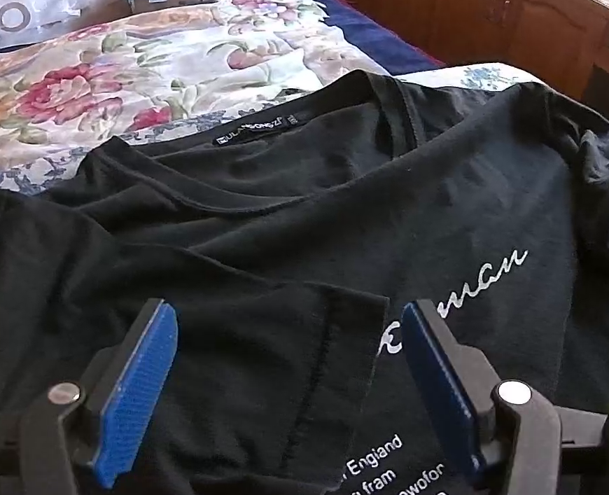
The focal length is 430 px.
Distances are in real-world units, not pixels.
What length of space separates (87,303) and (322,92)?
0.703 feet

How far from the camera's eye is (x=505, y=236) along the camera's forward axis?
0.22m

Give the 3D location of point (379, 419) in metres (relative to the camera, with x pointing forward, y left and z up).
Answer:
(0.164, -0.031, -0.071)

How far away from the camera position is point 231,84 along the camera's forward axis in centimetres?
81.6

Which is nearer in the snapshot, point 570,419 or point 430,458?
point 570,419

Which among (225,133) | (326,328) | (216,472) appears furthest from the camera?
(225,133)

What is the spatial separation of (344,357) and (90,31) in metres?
1.23

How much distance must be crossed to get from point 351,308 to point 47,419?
144 millimetres

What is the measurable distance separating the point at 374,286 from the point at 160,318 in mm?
122

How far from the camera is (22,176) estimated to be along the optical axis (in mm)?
251

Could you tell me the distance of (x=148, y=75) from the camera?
883 mm

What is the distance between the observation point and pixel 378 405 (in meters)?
0.17

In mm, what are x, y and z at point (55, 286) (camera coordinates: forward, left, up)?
(188, 122, -23)

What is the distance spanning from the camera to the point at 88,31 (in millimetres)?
1009

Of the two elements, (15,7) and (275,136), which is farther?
(15,7)

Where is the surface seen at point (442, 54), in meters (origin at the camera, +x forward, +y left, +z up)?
(1.511, -0.550, 0.742)

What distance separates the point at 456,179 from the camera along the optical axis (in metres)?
0.25

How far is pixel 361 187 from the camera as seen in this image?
0.743 ft

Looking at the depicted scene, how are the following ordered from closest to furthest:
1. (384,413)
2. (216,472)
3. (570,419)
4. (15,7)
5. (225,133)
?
1. (570,419)
2. (216,472)
3. (384,413)
4. (225,133)
5. (15,7)

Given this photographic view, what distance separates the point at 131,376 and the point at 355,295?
0.13 m

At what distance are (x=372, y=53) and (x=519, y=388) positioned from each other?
1035mm

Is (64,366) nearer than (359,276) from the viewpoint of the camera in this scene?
Yes

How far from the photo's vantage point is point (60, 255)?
19.6cm
